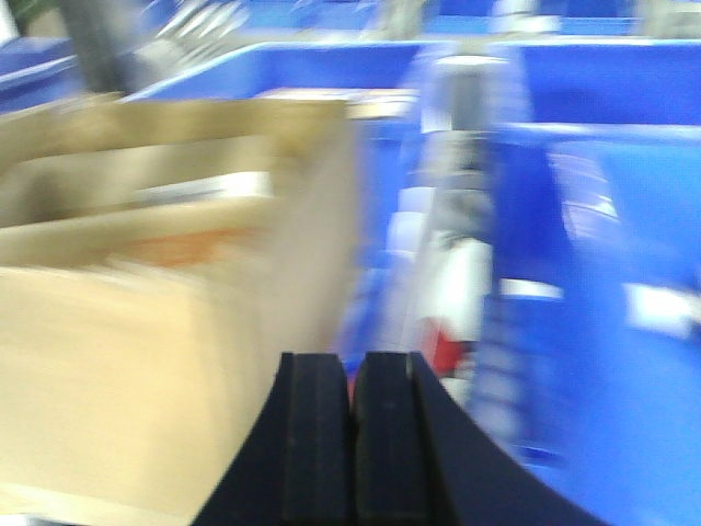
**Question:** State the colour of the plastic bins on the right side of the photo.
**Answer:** The plastic bins are blue.

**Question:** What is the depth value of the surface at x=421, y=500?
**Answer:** 74 millimeters.

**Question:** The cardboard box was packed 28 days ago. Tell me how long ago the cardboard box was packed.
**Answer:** 28 days ago

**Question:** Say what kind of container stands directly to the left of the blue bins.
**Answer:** an open cardboard box

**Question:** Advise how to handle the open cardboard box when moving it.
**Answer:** Keep it upright and avoid crushing its sides.

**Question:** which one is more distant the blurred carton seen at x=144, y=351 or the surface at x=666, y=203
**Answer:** The surface at x=666, y=203.

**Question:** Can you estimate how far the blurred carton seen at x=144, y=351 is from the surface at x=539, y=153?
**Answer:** 387 millimeters.

